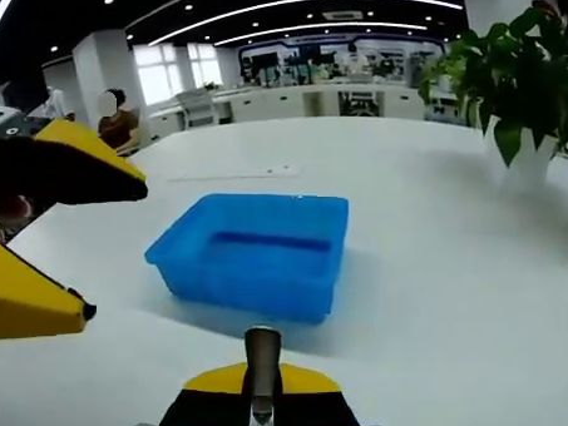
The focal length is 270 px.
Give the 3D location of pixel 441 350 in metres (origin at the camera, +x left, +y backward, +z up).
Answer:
(-0.123, -0.155, -0.100)

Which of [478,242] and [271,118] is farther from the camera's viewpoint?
[271,118]

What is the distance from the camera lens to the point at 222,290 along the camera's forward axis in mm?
209

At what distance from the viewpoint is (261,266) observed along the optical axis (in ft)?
0.86

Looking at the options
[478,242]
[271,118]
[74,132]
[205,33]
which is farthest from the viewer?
[205,33]

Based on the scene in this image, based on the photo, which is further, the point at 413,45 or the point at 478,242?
the point at 413,45

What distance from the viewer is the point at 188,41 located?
4.98 meters

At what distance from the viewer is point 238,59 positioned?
5.37 m

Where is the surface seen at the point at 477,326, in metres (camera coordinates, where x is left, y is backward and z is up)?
(-0.166, -0.164, -0.089)

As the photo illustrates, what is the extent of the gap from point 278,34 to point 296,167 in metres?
5.95

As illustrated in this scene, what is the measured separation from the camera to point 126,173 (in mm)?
76

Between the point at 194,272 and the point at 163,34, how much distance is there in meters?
5.85

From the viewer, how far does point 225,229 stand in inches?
12.31

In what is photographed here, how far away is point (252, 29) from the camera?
193.43 inches

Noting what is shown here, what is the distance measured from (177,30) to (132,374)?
582.7 centimetres

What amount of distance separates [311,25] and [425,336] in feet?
19.90

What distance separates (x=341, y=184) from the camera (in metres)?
0.41

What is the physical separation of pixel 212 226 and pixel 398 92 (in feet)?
7.88

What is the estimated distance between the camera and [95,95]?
10.530ft

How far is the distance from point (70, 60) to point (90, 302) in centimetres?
532.3

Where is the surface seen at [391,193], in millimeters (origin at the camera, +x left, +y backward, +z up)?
(-162, -374, 31)

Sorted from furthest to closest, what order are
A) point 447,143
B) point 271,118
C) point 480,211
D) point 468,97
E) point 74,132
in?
point 271,118 → point 447,143 → point 468,97 → point 480,211 → point 74,132

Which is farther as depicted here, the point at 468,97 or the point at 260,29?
the point at 260,29
